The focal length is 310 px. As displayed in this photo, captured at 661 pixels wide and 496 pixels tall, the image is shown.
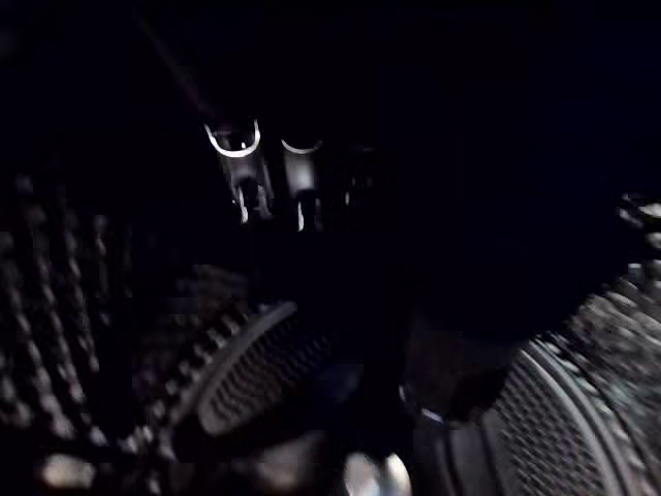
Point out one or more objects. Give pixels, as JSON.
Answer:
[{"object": "perforated drum wall", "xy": [558, 435]}]

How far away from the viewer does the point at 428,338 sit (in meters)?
0.076

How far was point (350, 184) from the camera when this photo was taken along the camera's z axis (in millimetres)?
75

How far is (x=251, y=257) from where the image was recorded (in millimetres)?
104

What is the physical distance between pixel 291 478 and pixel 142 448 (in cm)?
5.2

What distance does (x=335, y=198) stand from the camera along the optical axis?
0.081 m

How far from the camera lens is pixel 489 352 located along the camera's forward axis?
70 mm

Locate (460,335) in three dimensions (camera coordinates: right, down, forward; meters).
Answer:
(0.028, 0.018, 0.071)

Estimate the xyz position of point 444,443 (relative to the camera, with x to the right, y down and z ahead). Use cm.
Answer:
(4.1, 7.1, 11.8)

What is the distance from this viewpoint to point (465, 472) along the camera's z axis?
0.386 ft

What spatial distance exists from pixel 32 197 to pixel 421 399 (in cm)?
15.1

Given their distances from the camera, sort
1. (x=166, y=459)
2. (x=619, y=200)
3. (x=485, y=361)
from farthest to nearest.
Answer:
1. (x=166, y=459)
2. (x=485, y=361)
3. (x=619, y=200)

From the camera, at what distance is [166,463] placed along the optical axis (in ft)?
0.352

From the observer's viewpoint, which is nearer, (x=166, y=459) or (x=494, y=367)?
(x=494, y=367)

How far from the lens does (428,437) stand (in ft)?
0.385

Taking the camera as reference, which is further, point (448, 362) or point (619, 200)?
point (448, 362)
